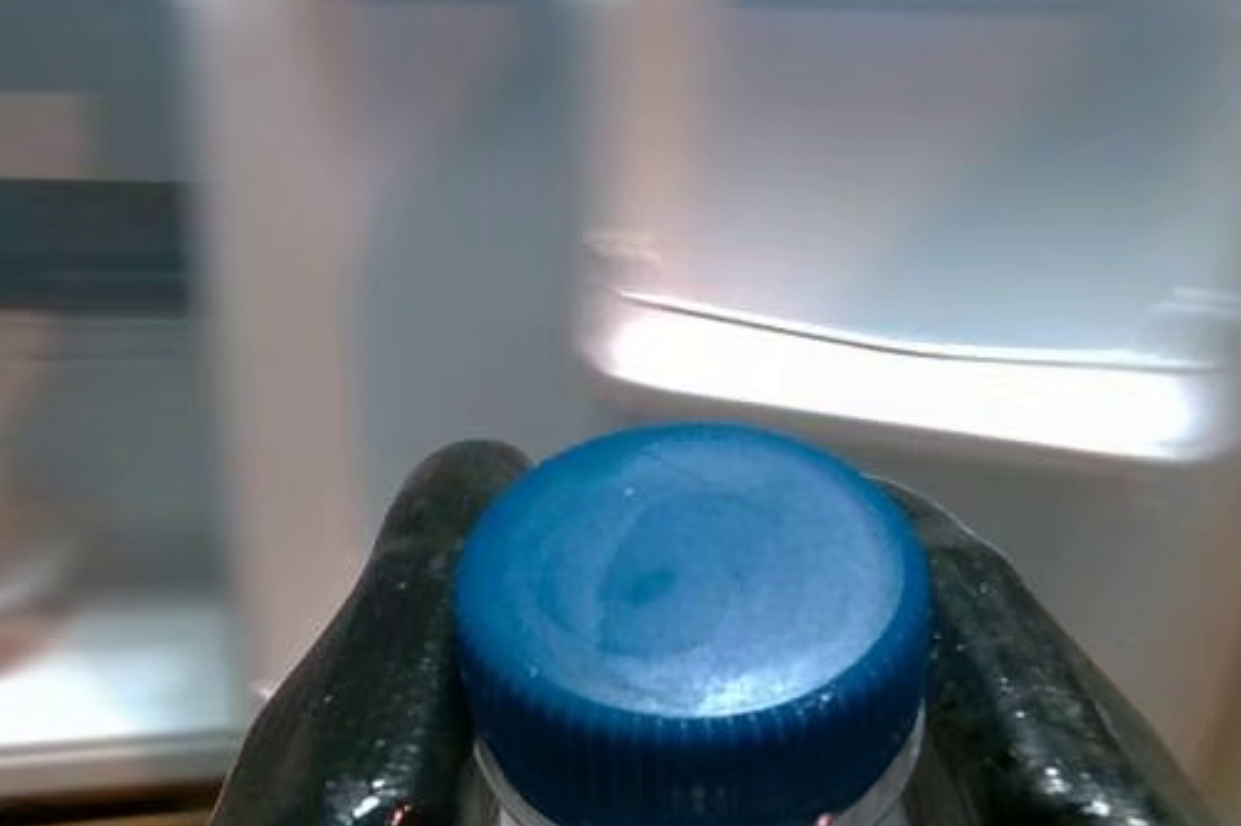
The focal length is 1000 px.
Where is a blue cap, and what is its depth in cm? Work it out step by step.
Location: (694, 600)
Endpoints: (460, 642), (926, 642)
Size in pixels = 926 - 460 = 466 px
Actual size ~ 2.9 cm
Distance from the camera = focal length * actual size / size in pixels = 1000 * 2.9 / 466 = 6.2 cm
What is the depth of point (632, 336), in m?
0.320
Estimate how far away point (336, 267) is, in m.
0.394
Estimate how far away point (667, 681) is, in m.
0.058
